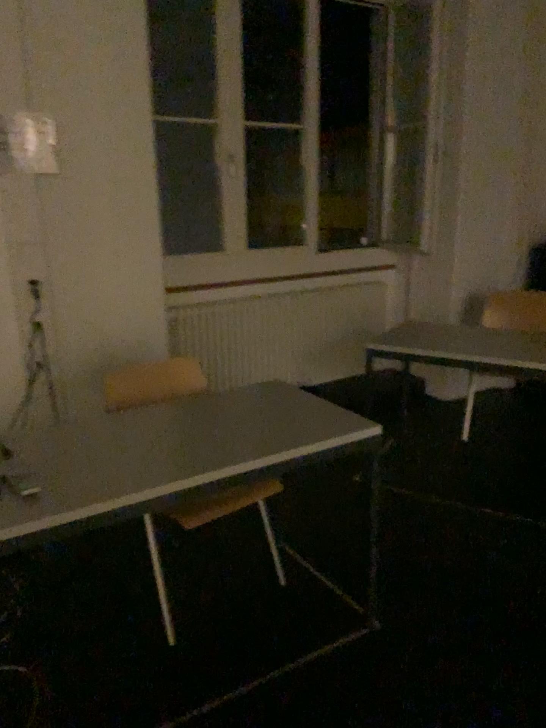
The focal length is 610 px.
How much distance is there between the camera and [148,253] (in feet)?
9.28

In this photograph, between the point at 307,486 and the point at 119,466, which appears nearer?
the point at 119,466

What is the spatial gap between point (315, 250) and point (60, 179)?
6.32 feet

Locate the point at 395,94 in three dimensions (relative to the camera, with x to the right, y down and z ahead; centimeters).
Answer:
(83, -177, 412)

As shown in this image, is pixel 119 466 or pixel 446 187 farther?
pixel 446 187

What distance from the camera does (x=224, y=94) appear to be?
11.4ft

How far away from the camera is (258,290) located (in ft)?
12.2

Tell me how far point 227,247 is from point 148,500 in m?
2.38

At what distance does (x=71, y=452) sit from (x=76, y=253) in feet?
3.99

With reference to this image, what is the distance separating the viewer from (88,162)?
8.59ft

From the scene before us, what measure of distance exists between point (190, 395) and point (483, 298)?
2.67 m

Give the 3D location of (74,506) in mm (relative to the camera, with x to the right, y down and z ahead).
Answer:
(-467, 355, 1441)

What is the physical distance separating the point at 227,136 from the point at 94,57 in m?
1.10

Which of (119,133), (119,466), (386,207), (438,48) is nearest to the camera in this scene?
(119,466)

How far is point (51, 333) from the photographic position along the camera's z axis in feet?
8.57

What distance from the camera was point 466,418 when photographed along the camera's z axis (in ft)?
12.9

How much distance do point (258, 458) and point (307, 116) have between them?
2.76 metres

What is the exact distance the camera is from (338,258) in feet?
13.6

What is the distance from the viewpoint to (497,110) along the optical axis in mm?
3980

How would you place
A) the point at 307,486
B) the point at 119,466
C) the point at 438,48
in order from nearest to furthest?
the point at 119,466, the point at 307,486, the point at 438,48

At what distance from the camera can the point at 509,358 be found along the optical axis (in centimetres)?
281

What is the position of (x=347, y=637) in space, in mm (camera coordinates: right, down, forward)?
(248, 928, 2014)

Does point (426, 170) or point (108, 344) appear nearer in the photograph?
point (108, 344)
